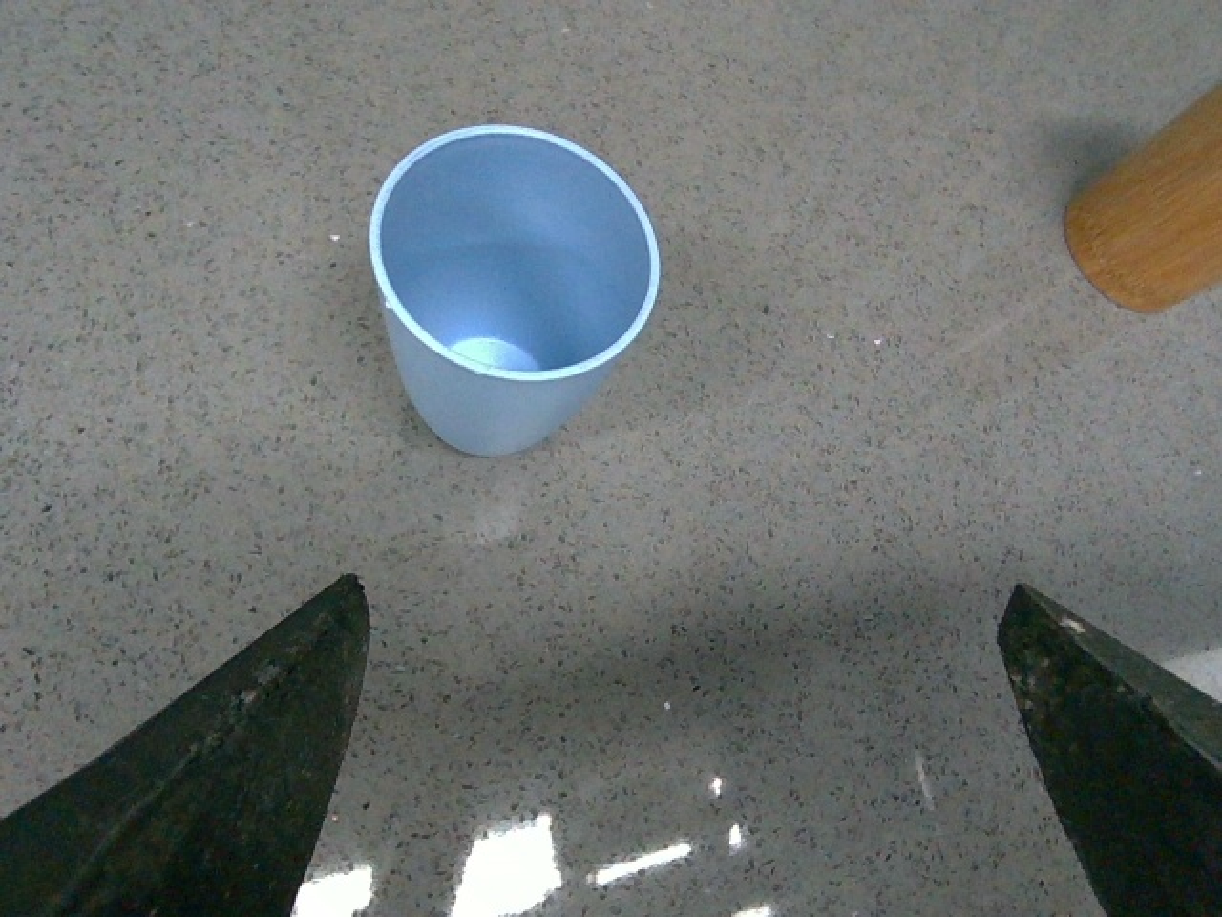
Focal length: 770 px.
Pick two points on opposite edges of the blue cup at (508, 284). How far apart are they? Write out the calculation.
True size ≈ 7.7 cm
Edges: (384, 316), (658, 247)
Apparent size = √((658 − 384)² + (316 − 247)²) = 283 px
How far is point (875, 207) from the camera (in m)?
0.380
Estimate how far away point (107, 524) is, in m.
0.250
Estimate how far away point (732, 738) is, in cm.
27.8
